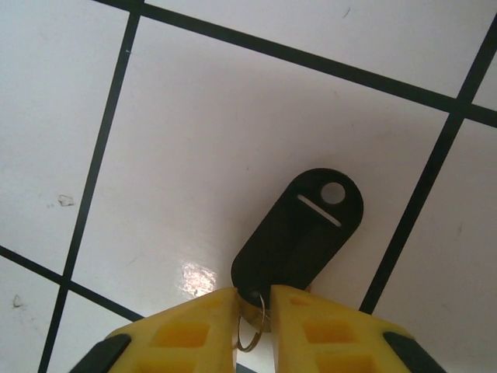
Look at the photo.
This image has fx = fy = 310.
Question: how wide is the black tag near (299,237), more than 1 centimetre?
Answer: yes

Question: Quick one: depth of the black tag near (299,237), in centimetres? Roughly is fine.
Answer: 9 centimetres, roughly.

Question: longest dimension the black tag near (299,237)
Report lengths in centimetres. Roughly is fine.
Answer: close to 5 centimetres

